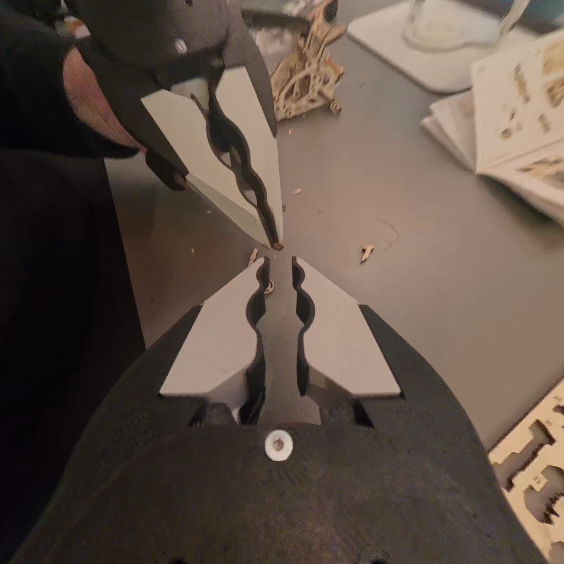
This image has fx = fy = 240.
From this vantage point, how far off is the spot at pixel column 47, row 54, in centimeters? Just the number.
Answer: 16.2
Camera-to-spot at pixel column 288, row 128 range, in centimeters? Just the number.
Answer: 28.2
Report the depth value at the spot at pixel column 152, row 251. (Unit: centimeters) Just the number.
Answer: 22.4
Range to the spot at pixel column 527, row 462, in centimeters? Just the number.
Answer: 13.5
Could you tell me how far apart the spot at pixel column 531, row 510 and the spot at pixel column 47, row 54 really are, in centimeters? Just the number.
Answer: 40.7
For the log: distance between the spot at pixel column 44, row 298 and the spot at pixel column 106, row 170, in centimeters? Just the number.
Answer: 18.0
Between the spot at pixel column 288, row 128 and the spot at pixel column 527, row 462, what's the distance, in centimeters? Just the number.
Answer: 34.8
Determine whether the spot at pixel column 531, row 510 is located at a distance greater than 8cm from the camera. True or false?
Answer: true
